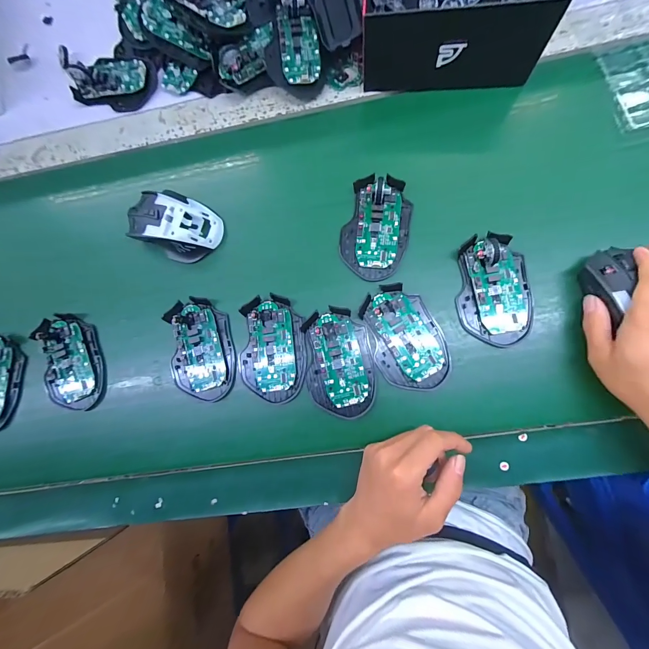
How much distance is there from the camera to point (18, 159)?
1.431ft

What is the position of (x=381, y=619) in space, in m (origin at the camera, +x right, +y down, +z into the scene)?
(0.058, 0.297, 0.323)

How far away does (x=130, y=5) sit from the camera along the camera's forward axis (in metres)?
0.418

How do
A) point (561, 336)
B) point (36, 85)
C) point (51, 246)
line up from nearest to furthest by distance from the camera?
point (561, 336), point (36, 85), point (51, 246)

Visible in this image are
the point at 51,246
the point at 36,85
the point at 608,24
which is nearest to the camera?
the point at 608,24

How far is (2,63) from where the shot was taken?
0.462 metres

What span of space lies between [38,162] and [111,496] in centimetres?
44.2

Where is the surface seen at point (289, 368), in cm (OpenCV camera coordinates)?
(-3.8, 4.8, 35.1)

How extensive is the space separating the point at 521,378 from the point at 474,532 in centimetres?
22.6

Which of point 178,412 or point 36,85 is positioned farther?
point 36,85

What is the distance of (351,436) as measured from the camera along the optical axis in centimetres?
34.2

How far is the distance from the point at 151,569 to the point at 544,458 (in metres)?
0.502

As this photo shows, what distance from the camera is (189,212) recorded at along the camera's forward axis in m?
0.370

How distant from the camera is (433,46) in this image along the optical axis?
0.333 meters

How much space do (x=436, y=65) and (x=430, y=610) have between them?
56.6 centimetres

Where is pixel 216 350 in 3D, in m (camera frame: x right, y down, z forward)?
(-0.121, 0.029, 0.362)

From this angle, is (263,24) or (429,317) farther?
(263,24)

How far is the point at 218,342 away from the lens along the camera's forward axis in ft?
1.195

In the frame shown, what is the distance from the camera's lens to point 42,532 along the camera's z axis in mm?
351

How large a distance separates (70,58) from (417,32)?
45.7 cm

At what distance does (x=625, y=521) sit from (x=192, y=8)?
3.642 ft

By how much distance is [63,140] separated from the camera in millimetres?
435
